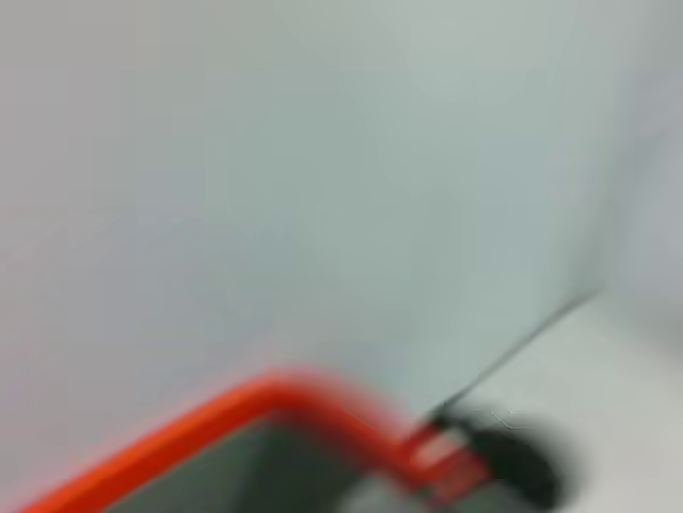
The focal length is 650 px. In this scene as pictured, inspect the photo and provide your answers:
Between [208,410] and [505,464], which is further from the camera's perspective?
[505,464]

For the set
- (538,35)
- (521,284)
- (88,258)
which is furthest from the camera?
(521,284)

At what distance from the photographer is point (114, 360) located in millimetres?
309

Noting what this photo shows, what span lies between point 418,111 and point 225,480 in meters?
0.248

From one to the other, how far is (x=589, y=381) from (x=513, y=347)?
0.084 metres

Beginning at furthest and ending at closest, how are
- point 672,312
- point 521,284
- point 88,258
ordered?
point 672,312 → point 521,284 → point 88,258

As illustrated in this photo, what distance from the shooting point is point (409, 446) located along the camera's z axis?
35.7 centimetres

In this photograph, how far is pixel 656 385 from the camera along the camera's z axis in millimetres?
701

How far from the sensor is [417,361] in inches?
21.61

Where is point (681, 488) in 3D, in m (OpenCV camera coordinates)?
(0.313, 0.206, 0.591)

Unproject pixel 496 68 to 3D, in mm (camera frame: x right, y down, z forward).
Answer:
(104, -123, 419)

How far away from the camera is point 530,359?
28.24 inches

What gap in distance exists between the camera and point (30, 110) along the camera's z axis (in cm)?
22.9

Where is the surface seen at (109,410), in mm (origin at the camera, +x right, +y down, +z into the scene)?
(-110, 74, 322)

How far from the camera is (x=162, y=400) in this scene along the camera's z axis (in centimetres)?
34.5

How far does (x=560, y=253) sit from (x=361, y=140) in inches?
15.91

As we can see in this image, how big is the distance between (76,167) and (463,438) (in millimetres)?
330

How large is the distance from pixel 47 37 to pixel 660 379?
69.1 centimetres

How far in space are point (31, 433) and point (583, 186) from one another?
1.760 ft

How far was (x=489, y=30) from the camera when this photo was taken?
390 millimetres

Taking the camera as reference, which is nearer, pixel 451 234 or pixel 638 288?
pixel 451 234

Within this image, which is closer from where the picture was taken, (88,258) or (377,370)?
(88,258)

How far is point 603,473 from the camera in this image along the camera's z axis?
59.9 cm
